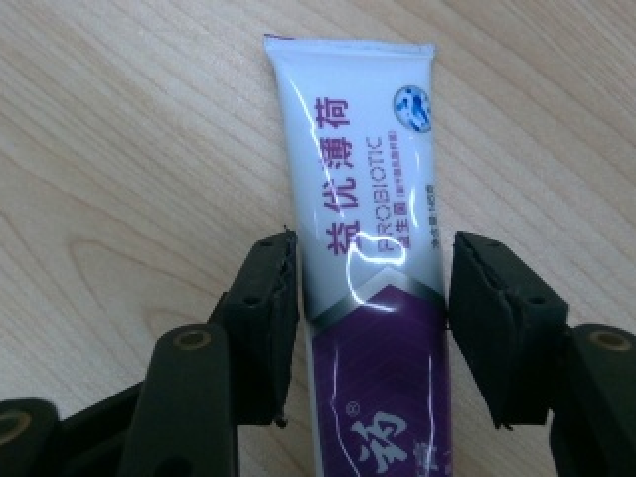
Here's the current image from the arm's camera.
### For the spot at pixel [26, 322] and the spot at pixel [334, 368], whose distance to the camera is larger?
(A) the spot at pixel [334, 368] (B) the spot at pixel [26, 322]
B

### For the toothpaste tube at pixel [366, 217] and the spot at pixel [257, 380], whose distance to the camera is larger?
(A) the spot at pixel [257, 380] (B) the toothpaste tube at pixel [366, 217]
B

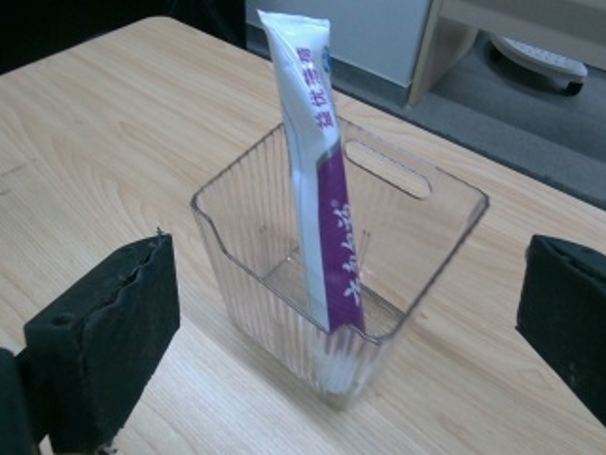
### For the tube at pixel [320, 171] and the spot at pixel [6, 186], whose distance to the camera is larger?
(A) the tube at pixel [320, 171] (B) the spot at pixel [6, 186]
B

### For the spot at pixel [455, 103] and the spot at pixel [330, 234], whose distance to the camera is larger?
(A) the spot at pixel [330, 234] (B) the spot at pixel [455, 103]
B

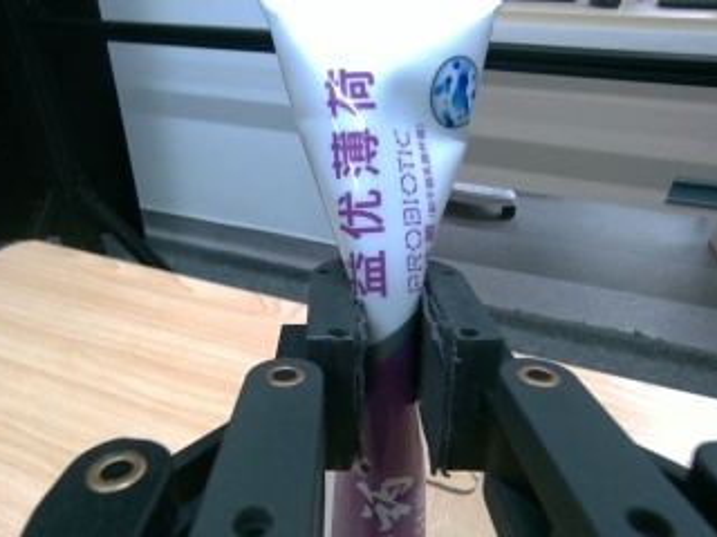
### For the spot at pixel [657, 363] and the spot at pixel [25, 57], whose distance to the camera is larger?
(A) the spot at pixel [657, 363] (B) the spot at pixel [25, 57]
A

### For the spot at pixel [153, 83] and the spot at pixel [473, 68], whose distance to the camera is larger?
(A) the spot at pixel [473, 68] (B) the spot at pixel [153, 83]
B

